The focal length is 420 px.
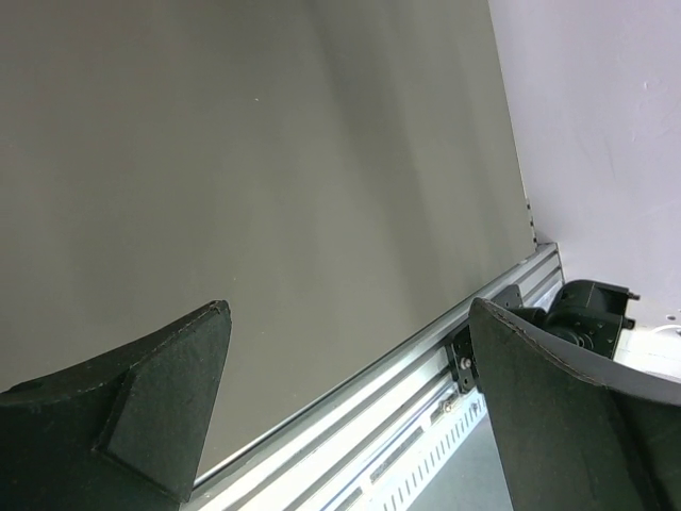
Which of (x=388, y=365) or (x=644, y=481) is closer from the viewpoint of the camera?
(x=644, y=481)

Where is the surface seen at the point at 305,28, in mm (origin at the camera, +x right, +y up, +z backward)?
(-34, 192, -348)

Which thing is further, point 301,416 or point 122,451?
point 301,416

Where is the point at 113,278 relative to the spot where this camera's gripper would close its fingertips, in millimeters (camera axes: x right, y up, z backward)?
(-129, 7, -78)

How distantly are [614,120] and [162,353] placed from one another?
74.5 centimetres

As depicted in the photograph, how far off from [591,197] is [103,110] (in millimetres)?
709

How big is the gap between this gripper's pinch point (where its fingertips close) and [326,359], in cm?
19.5

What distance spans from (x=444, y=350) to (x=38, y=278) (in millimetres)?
370

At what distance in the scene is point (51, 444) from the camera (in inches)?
2.43

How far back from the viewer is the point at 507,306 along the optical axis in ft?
1.817

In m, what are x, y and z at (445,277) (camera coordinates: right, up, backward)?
(0.112, -0.024, -0.470)

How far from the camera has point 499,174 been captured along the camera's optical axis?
23.65 inches

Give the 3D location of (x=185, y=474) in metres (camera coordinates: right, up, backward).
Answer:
(-0.043, -0.058, -0.110)

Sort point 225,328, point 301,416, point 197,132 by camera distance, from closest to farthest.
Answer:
point 225,328, point 197,132, point 301,416

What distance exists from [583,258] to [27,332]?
0.773m

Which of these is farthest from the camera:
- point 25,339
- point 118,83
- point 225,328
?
point 118,83

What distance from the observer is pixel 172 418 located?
10.2cm

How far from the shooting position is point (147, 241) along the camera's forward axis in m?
0.242

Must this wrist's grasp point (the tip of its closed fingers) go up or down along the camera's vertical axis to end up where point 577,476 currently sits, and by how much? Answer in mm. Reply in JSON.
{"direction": "down", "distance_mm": 23}

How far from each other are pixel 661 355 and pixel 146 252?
1.459 ft

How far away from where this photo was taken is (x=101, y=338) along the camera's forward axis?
0.723 ft

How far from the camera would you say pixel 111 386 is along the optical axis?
0.077m

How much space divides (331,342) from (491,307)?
0.221 metres

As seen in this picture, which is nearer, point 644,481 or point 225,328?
point 644,481

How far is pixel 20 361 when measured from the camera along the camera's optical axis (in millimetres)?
195

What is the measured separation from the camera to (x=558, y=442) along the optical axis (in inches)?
3.35

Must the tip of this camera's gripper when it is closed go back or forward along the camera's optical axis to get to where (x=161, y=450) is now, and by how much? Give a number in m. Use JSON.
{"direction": "back", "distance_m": 0.053}
